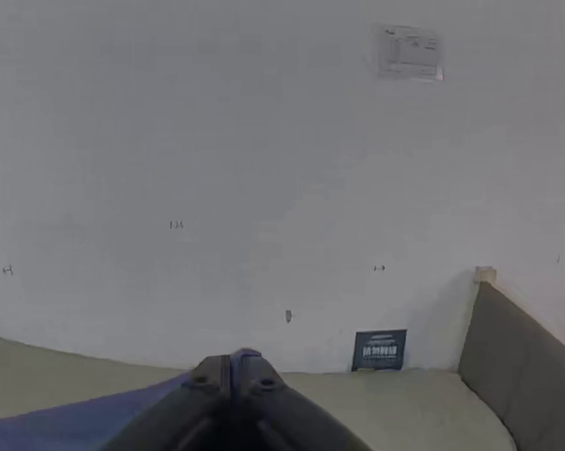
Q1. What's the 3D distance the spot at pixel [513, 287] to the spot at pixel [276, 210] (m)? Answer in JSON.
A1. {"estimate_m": 0.867}

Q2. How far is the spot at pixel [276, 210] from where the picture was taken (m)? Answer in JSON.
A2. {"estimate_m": 1.047}

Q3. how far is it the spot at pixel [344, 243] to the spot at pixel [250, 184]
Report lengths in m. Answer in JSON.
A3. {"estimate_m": 0.322}

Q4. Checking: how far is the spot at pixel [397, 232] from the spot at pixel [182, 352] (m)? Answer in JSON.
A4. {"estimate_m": 0.774}

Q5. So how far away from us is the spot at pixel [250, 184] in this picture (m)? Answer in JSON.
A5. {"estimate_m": 1.027}

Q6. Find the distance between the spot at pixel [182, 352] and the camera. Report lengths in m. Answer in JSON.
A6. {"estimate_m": 1.137}

